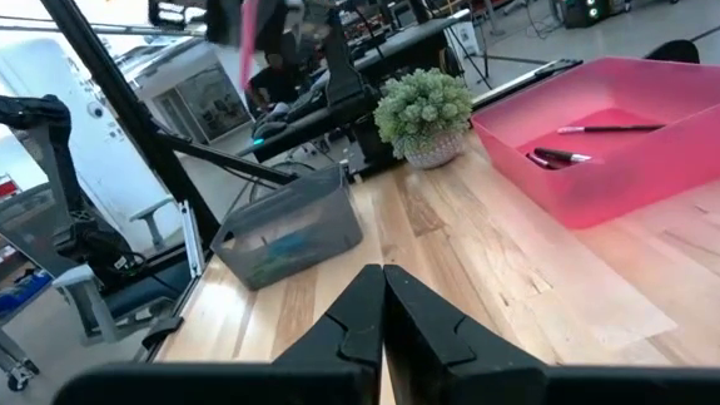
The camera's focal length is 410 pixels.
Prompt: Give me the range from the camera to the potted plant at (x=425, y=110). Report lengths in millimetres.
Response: 567

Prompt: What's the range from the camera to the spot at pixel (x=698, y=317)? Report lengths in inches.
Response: 10.1

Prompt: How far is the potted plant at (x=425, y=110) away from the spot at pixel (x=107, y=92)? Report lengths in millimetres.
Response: 532

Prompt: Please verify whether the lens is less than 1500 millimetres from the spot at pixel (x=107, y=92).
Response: Yes.

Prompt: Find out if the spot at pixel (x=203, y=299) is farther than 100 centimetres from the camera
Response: No.

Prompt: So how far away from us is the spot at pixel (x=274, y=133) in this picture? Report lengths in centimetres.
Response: 131.8

